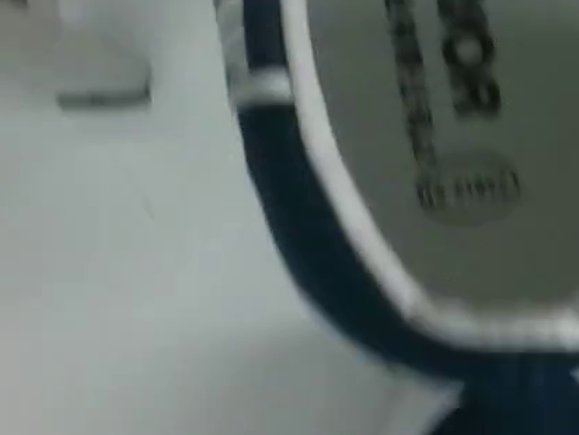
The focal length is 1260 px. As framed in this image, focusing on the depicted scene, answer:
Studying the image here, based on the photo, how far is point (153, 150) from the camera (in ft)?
1.070

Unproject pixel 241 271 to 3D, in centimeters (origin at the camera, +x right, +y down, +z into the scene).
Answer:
(-1.2, 1.3, 32.4)

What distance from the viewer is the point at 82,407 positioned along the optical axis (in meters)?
0.329

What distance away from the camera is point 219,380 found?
325 millimetres

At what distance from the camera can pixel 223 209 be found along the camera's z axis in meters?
0.324

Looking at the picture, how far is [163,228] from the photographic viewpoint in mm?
326

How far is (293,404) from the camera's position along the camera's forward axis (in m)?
0.323

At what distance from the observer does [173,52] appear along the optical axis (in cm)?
32.5

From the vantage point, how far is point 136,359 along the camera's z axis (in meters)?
0.327

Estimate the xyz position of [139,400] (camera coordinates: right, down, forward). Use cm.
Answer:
(-3.6, 4.5, 32.7)

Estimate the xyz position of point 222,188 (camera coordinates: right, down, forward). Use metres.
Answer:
(-0.017, -0.007, 0.324)

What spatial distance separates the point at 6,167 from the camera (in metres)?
0.330
